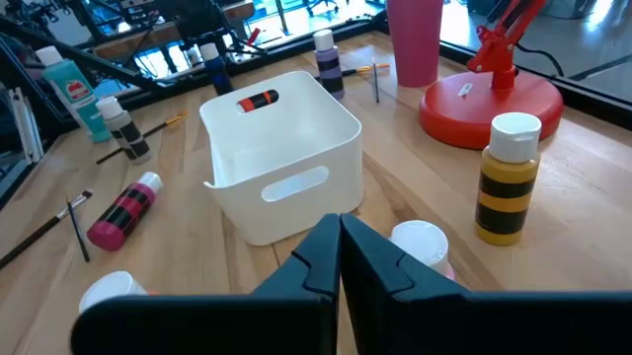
Suppose someone stood far beyond both objects, looking straight back toward the camera. Which would be farther from them, the pink bottle located at (413, 14) or the orange bottle located at (510, 164)?
the orange bottle
From the camera's perspective, if the gripper moves sideways to knock the pink bottle located at (413, 14) aside, is the gripper side closest to the pink bottle located at (413, 14) its right or left?
right
Rotate this image 180 degrees: would the orange bottle located at (510, 164) then appear higher than the pink bottle located at (413, 14)?
yes
